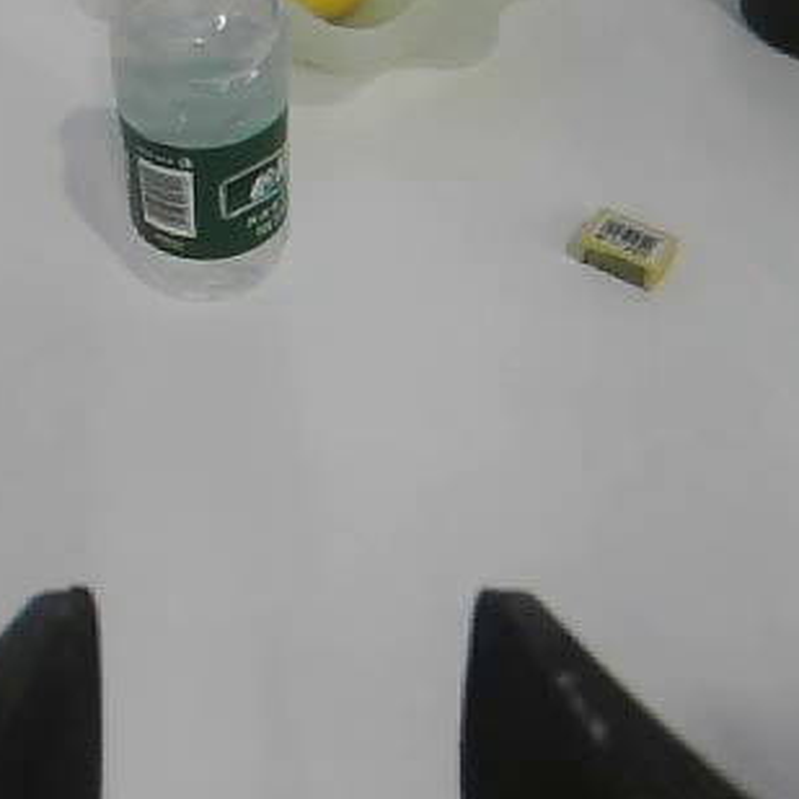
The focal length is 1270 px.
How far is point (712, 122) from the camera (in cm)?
53.3
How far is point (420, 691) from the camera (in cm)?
37.2
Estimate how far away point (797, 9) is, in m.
0.547
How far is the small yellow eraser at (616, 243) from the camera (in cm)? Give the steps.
Physical size: about 3.6 cm
Edge pixels: (581, 228), (671, 268)
Size in pixels = sqrt((671 - 581)^2 + (268 - 228)^2) = 98 px
Depth = focal length * physical size / size in pixels = 1270 * 3.6 / 98 = 46.7 cm
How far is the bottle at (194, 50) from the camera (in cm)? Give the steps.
Physical size: about 5.7 cm
Edge pixels: (112, 50), (288, 50)
Size in pixels = 288 - 112 = 176 px
Depth = focal length * physical size / size in pixels = 1270 * 5.7 / 176 = 41.1 cm
